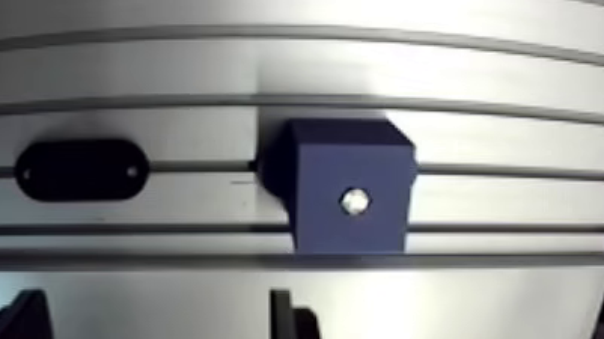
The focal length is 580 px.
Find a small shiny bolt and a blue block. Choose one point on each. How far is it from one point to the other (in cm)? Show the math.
Small shiny bolt: at (354, 202), depth ~ 36.1 cm
Blue block: at (333, 157), depth ~ 35.1 cm
Offset in the image plane ~ 3.1 cm
Depth offset = 36.1 - 35.1 = 1.0 cm
Straight-line distance = sqrt(offset in the image plane**2 + depth offset**2) = sqrt(3.1**2 + 1.0**2) = 3.3 cm
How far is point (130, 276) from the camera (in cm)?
44.8
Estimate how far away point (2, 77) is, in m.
0.39
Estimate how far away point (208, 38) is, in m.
0.38
